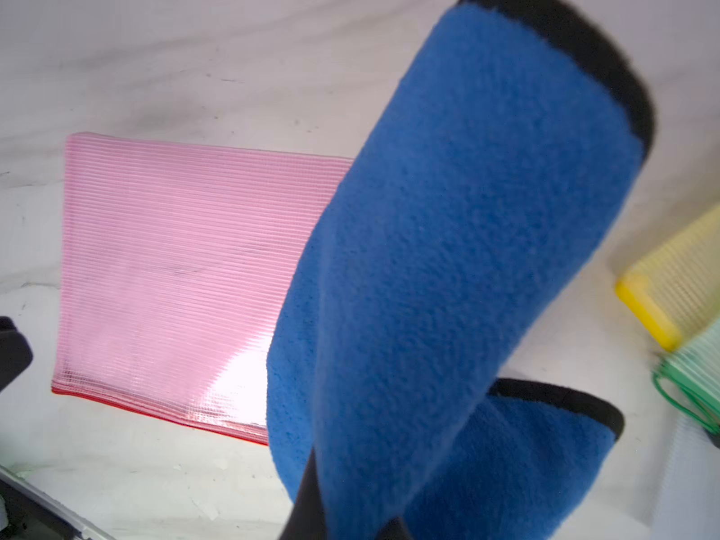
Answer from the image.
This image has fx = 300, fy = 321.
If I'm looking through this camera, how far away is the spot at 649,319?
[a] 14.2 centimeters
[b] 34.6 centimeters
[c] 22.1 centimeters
[c] 22.1 centimeters
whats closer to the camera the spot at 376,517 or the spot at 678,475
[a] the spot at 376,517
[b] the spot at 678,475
[a] the spot at 376,517
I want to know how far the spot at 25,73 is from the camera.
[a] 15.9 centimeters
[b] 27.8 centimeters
[b] 27.8 centimeters
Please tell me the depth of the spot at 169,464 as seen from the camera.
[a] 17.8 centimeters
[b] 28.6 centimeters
[b] 28.6 centimeters
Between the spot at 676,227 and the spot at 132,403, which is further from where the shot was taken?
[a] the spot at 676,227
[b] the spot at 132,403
[b] the spot at 132,403
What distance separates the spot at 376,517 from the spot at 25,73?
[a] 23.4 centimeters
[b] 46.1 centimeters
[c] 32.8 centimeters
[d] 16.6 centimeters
[b] 46.1 centimeters
